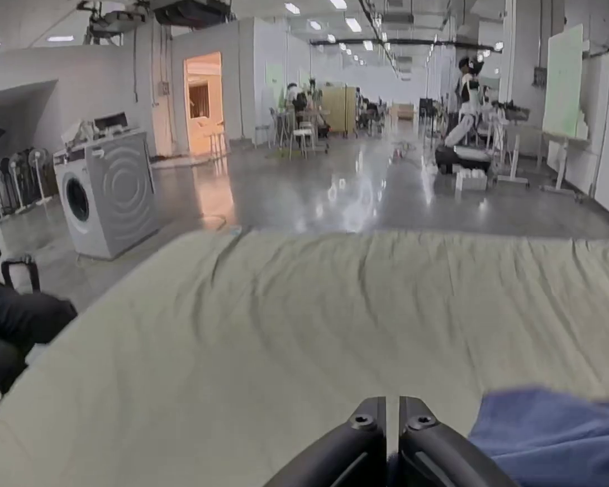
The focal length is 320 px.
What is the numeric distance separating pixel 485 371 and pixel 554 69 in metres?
4.537

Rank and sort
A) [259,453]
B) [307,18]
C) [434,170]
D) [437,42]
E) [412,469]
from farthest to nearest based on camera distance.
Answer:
[307,18] > [437,42] > [434,170] > [259,453] > [412,469]

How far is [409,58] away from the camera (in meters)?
5.888

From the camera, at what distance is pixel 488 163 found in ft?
10.805

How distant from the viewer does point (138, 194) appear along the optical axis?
2307 mm

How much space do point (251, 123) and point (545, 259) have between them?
22.028 ft

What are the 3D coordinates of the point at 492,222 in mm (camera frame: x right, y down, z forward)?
(1475, -185, 2213)

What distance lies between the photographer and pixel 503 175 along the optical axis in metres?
3.346

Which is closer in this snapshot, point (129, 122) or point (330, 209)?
point (330, 209)

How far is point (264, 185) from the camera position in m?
3.900

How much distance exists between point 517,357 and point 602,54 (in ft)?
12.840

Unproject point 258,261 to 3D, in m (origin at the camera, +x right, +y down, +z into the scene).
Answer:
(-0.124, 0.047, 0.851)

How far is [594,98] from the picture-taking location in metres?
2.283

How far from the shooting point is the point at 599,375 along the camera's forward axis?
0.330m

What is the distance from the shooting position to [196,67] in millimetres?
6570

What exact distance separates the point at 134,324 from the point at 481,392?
694mm

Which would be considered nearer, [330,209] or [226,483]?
[226,483]

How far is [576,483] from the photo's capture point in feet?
0.592

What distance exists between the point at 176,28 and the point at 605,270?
8.408 m

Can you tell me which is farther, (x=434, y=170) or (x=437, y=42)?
(x=437, y=42)

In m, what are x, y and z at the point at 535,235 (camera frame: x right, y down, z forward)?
(1.689, -0.082, 1.921)

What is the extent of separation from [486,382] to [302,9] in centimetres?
808.0

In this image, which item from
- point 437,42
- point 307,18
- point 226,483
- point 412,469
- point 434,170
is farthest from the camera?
point 307,18
